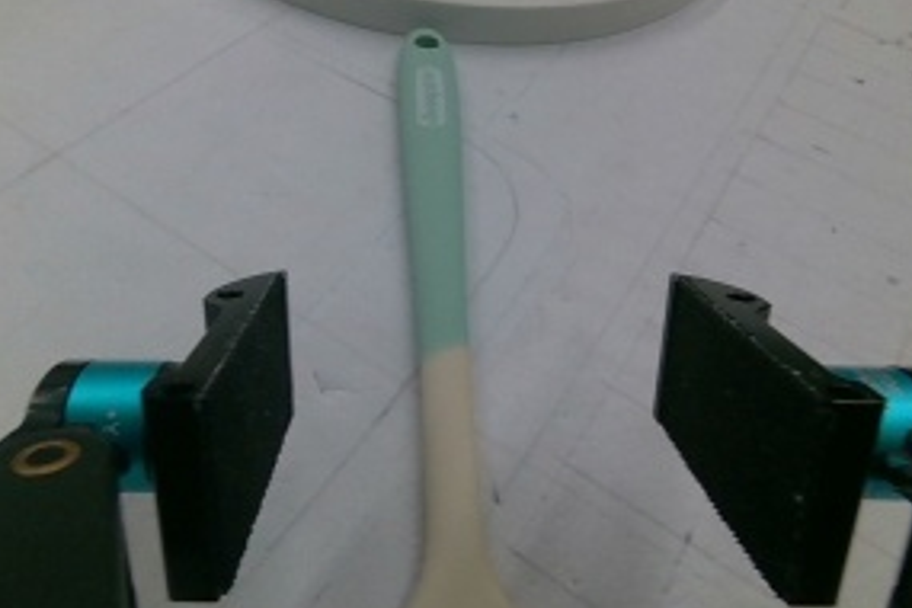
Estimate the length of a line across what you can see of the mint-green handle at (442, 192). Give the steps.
True size ≈ 1.3 cm
Edges: (406, 194), (463, 191)
Size in the image = √((463 − 406)² + (194 − 191)²) = 57 px
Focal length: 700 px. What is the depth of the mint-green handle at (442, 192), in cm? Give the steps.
Distance from the camera = focal length × true size / size in the image = 700 × 1.3 / 57 = 16.0 cm
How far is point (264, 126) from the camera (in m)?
0.174
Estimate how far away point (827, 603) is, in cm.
7.2
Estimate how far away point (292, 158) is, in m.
0.168
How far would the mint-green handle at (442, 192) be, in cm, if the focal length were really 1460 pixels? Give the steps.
Distance from the camera = focal length × true size / size in the image = 1460 × 1.3 / 57 = 33.3 cm
